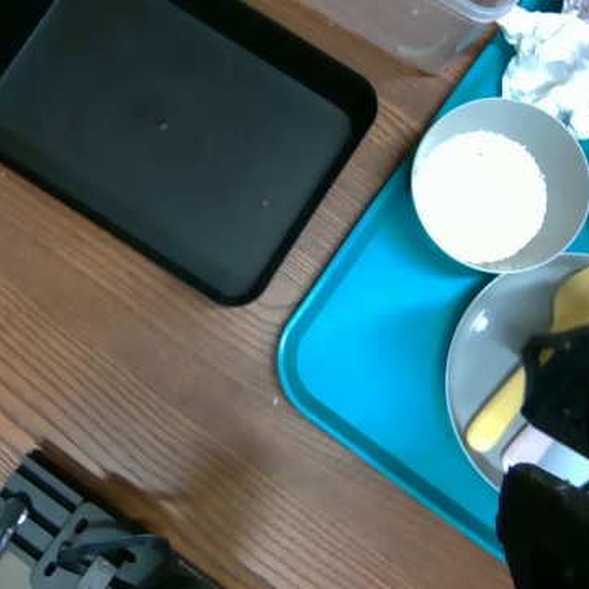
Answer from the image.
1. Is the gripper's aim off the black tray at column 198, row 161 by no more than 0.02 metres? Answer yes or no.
No
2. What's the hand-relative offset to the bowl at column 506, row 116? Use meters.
Right 0.180 metres; up 0.022 metres; forward 0.317 metres
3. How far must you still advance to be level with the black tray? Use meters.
0.333 metres
